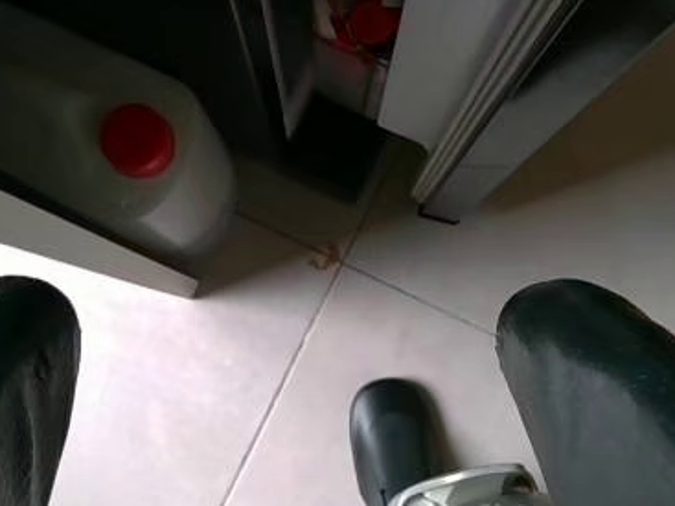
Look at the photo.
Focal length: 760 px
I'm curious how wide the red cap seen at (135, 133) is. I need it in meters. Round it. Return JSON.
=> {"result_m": 0.04}
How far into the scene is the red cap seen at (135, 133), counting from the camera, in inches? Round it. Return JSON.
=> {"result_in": 17}
